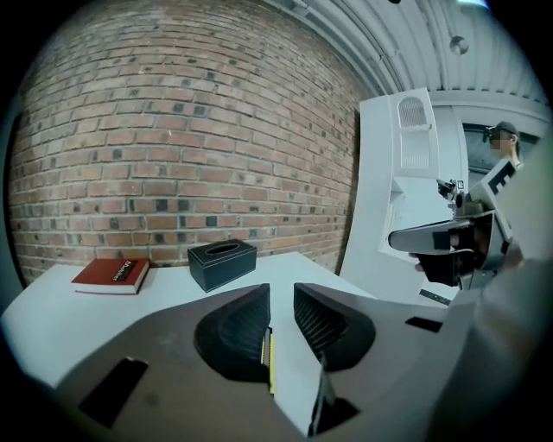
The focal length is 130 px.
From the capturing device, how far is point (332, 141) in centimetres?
71.5

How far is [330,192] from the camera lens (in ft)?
2.60

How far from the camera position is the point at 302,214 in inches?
27.49

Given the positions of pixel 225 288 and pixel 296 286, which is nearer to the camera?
pixel 296 286

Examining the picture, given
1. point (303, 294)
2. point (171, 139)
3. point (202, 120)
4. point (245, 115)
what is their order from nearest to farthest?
point (303, 294), point (171, 139), point (202, 120), point (245, 115)

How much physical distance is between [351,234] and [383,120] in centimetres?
87.1

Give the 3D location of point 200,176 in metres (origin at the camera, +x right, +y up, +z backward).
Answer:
(-0.269, 0.156, -0.404)

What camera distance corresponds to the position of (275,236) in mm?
626

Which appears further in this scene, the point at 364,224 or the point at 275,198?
the point at 364,224

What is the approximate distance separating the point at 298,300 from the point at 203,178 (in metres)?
0.47

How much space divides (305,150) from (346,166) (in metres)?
0.41

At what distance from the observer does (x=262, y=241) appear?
1.950 ft

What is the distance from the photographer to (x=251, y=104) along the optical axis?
0.42m

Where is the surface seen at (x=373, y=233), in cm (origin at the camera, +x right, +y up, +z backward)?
(63.7, -8.4, -75.6)

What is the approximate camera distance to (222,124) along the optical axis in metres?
0.39

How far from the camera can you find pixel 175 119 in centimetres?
30.4

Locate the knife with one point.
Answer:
(268, 354)

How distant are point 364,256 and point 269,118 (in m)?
1.00
